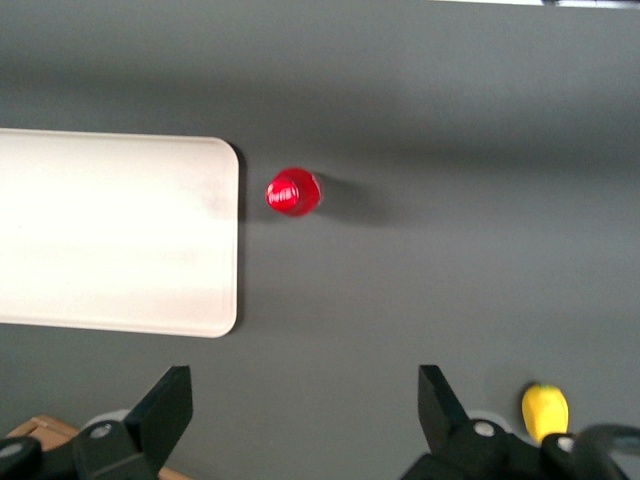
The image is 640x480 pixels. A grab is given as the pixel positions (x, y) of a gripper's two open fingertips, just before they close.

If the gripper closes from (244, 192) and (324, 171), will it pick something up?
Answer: Yes

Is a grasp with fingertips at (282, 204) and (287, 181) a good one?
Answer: No

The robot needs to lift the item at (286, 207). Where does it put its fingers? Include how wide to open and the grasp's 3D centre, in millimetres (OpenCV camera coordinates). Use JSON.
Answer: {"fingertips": [[280, 159], [303, 227]], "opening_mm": 65, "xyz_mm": [-29, -43, 352]}

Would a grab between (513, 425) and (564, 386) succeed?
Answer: Yes

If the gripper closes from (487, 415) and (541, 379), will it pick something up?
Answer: No

